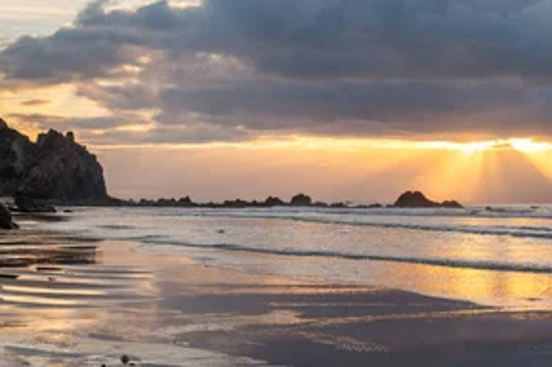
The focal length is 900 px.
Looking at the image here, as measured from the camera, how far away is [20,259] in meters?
31.1

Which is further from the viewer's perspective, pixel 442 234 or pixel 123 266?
pixel 442 234

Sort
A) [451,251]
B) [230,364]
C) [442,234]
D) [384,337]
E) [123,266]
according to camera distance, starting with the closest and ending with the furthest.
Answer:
[230,364]
[384,337]
[123,266]
[451,251]
[442,234]

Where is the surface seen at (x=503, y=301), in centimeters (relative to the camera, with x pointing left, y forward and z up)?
(-533, 2160, -278)

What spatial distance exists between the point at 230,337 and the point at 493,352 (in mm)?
4175

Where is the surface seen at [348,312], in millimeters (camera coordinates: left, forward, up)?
(-1484, 18653, -2663)

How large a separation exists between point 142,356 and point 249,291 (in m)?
9.60

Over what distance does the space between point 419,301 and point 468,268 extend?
11092 millimetres

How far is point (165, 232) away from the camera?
5999cm

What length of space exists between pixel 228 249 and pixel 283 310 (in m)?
22.6

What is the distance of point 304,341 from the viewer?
1468 centimetres

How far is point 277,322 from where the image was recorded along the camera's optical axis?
55.4 feet

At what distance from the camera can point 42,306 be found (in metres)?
18.1

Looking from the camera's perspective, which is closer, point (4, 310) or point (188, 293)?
point (4, 310)

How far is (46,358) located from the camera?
1222cm

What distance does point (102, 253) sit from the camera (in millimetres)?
36240

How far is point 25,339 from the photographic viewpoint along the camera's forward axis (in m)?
13.8

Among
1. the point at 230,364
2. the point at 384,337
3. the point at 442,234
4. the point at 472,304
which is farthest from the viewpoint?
the point at 442,234

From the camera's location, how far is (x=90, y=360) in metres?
12.3

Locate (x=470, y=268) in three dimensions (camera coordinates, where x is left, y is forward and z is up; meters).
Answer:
(-6.73, 31.73, -2.96)

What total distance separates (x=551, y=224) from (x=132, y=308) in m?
62.9

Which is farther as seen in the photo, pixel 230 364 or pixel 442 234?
pixel 442 234

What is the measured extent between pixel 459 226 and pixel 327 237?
2261 centimetres
